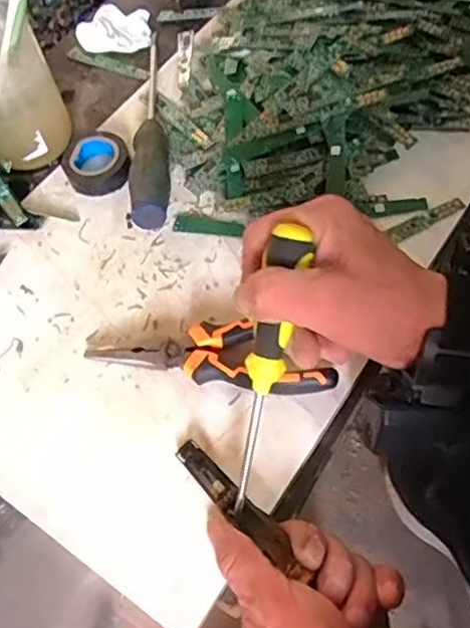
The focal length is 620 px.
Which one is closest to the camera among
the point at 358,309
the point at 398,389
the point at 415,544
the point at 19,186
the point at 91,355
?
the point at 358,309

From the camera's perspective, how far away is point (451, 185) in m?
0.456

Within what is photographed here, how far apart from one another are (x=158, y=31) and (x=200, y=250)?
0.841ft

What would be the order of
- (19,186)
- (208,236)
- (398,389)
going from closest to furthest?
(398,389)
(208,236)
(19,186)

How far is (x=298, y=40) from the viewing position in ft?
1.599

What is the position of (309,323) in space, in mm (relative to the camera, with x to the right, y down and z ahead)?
(35, 4, 290)

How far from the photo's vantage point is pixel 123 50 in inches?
22.56

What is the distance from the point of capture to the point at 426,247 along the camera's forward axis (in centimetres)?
43.7

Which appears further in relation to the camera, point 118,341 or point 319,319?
point 118,341

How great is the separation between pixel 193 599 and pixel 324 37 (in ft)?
1.326

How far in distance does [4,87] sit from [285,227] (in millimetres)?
271

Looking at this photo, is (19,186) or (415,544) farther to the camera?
(415,544)

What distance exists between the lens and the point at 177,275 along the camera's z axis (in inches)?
17.26

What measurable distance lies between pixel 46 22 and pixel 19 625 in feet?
3.355

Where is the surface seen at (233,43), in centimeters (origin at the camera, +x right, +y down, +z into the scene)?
(-0.1, -22.4, 52.3)

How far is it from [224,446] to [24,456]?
120mm

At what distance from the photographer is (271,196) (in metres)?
0.457

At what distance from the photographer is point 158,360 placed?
393 mm

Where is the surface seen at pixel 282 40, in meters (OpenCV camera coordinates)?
(0.037, -0.214, 0.494)

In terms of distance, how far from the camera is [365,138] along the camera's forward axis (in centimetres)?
46.4

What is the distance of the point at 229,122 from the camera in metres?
0.481

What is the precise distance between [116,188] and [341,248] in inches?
9.47

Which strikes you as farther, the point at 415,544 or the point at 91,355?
the point at 415,544
